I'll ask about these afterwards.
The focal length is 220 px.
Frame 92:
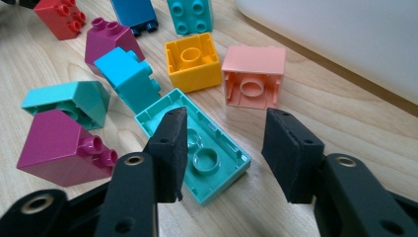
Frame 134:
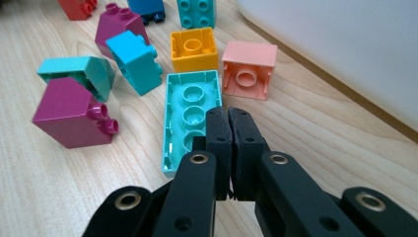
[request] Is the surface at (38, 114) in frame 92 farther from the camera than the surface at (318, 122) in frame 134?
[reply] no
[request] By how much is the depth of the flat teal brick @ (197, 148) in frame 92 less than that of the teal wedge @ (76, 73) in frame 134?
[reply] 2.0 centimetres
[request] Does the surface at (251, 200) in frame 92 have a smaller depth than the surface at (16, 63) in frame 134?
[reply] yes
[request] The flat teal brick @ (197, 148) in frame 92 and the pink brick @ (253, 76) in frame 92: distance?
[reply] 4.9 centimetres
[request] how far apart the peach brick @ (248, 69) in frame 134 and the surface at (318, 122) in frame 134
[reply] 5.6 centimetres
